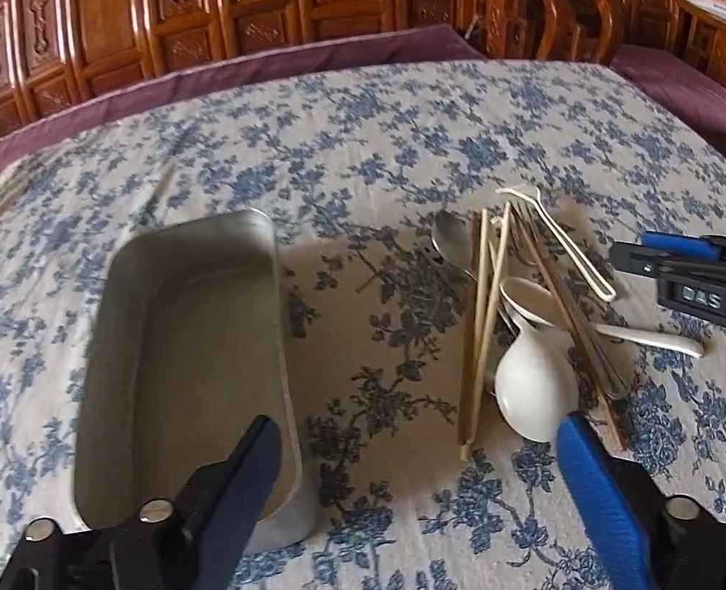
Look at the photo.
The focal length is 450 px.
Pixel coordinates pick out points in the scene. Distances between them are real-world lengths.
the spot at <377, 535> ↔ the spot at <382, 493> distance:
0.9in.
the spot at <377, 268> depth (from camera):
12.7in.
the spot at <266, 580> depth estimate:
7.3in.
spatial distance the spot at <377, 268> to the spot at <101, 144>:
19.4in.
